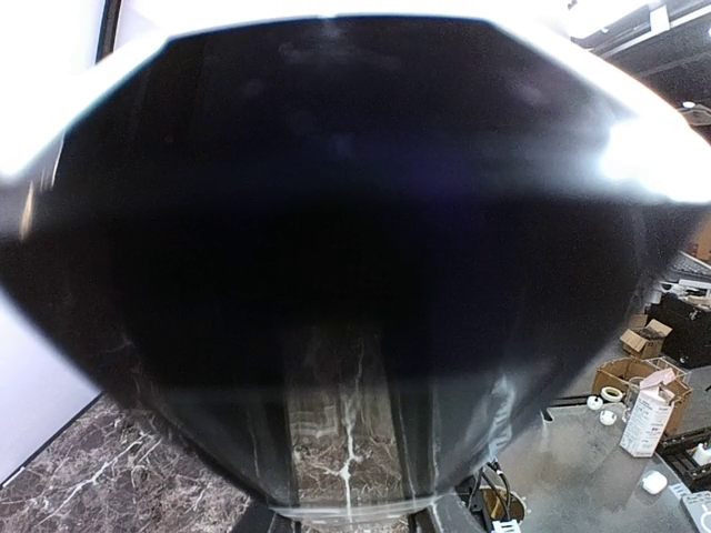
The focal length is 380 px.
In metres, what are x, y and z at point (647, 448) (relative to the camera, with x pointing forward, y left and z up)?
(0.524, -0.589, -0.352)

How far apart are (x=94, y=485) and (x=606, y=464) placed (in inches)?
35.92

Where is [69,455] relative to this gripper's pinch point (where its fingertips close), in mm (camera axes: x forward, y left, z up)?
(416, 507, -288)

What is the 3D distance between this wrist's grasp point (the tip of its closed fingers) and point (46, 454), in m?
0.744

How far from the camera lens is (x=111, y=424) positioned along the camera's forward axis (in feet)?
2.064

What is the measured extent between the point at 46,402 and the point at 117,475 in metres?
0.234

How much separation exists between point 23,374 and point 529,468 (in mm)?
943

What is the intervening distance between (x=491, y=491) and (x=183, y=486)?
1.644 ft

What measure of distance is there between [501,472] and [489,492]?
42 mm

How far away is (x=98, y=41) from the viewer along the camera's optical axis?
631 millimetres

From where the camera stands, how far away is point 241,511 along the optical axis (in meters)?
0.477

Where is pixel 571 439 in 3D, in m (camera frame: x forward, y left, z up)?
(0.634, -0.463, -0.351)

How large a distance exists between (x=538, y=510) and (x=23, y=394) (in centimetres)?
91.5

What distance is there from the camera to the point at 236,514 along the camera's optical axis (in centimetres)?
47.0

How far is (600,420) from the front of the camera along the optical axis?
0.679 metres

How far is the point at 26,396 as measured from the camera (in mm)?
508

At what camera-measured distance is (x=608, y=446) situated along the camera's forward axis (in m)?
0.589

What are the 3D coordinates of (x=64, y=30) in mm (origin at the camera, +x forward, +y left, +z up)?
(520, 571, 482)

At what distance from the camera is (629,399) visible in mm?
659

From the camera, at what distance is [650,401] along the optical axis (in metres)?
0.526
